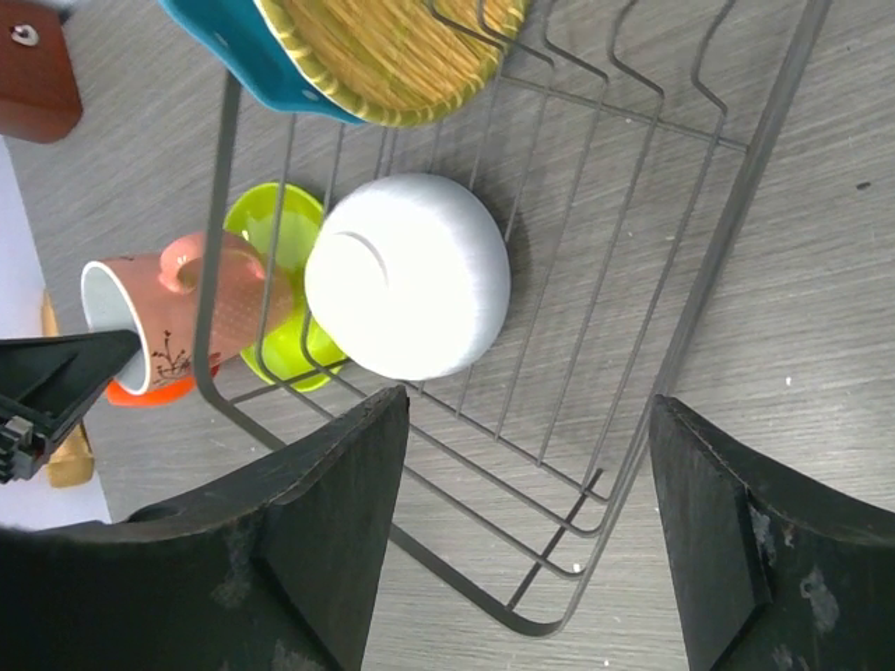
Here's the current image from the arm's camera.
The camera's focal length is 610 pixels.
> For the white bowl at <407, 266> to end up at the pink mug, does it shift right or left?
left
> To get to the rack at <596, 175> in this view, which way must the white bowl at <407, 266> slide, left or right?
right
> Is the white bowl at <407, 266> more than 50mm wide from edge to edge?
yes
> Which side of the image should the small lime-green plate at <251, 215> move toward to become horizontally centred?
right
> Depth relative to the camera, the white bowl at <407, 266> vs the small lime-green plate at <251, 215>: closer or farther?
closer
